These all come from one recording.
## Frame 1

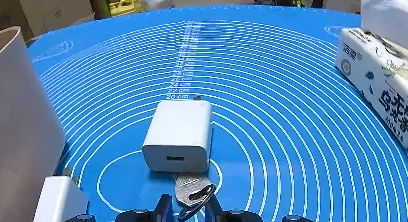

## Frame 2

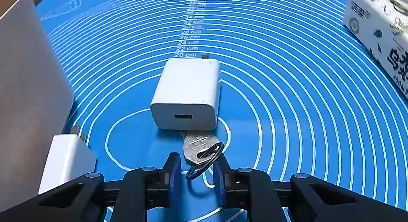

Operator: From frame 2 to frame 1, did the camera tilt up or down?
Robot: Up
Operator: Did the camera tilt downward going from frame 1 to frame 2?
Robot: Yes
